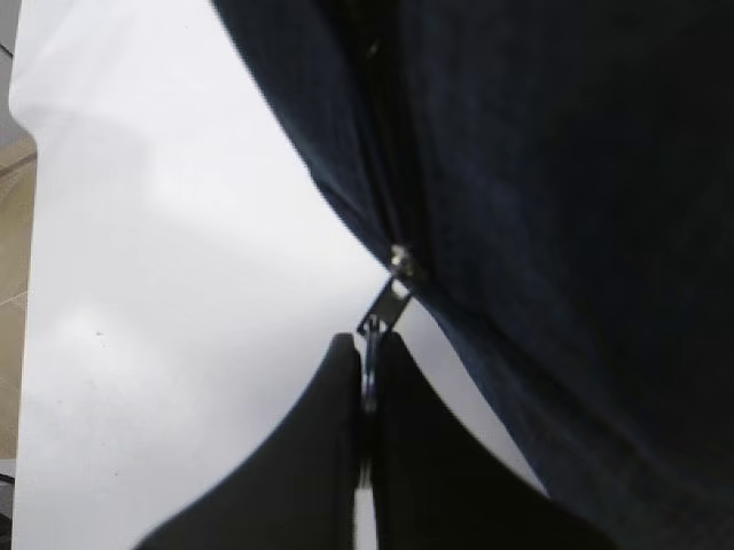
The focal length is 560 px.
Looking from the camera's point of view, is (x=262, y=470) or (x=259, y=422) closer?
(x=262, y=470)

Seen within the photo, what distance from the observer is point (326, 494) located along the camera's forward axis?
0.216ft

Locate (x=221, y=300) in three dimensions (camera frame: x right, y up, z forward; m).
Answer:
(-0.057, -0.018, 0.216)

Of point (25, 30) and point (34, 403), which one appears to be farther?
point (25, 30)

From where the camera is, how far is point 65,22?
1.207ft

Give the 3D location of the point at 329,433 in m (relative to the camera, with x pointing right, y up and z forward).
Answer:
(-0.006, -0.026, 0.081)

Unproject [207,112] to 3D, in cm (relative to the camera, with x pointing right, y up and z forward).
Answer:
(-7.8, 6.8, 27.2)

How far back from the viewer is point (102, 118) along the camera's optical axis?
29.9 centimetres

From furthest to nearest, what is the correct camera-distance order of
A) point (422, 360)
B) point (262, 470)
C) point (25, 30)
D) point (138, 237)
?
1. point (25, 30)
2. point (138, 237)
3. point (422, 360)
4. point (262, 470)

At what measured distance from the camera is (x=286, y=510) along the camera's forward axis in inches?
2.46

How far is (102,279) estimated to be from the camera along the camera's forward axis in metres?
0.24

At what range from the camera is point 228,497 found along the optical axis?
0.07 metres

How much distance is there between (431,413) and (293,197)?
155 mm

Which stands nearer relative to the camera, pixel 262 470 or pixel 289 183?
pixel 262 470

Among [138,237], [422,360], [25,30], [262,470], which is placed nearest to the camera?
[262,470]

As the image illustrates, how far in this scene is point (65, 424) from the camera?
214mm

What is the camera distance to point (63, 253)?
259mm

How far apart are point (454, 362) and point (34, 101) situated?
0.979ft

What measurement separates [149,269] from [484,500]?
202 mm

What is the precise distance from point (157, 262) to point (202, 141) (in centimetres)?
6.3

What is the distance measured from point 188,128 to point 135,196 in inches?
1.61

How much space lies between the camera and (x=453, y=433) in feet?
0.27

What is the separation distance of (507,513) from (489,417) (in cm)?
10.5
